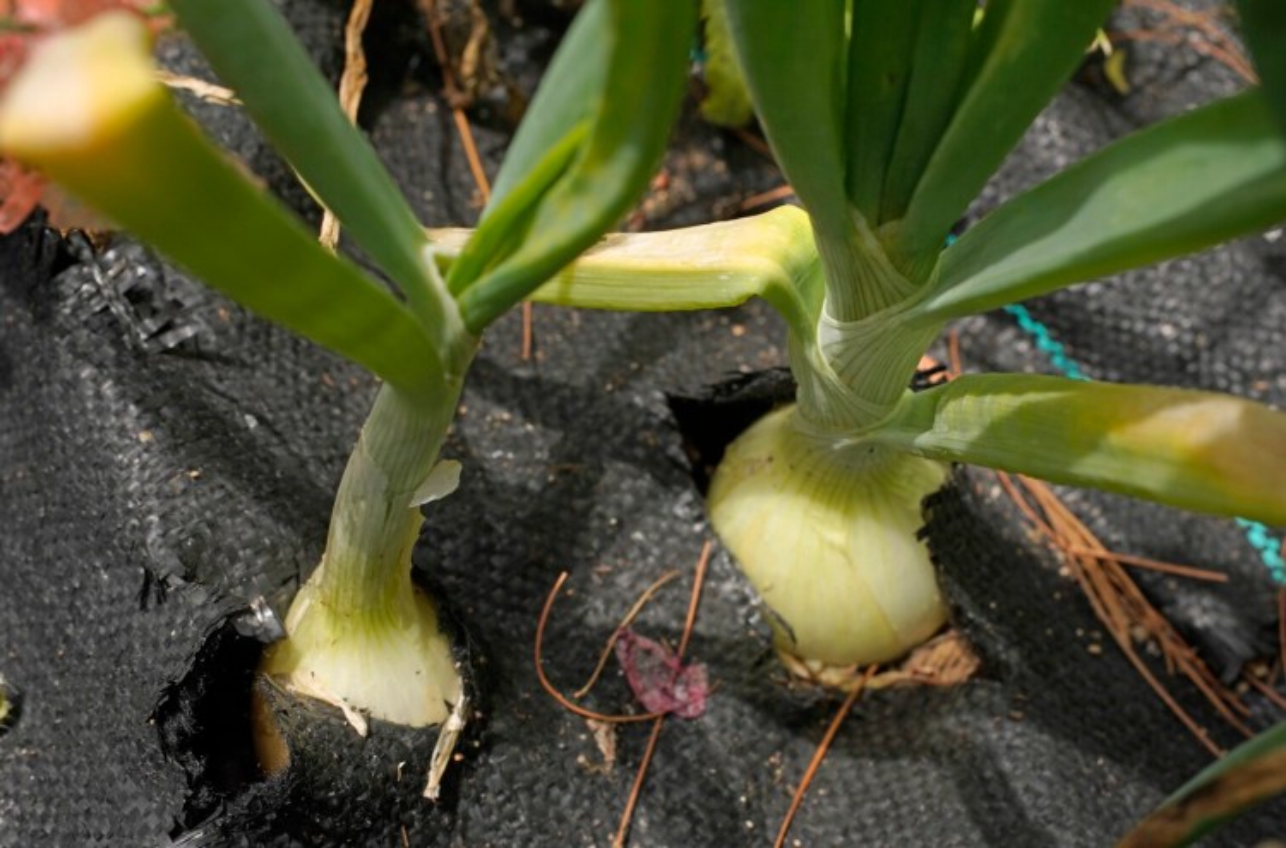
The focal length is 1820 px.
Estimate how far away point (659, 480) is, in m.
0.661
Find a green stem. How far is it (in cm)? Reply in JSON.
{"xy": [383, 502], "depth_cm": 51.2}
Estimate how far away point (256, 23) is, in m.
0.431
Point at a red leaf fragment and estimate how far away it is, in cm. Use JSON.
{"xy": [662, 677], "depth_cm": 62.6}
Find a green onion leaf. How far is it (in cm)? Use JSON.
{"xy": [683, 268], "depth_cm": 53.9}
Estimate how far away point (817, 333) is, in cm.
56.5
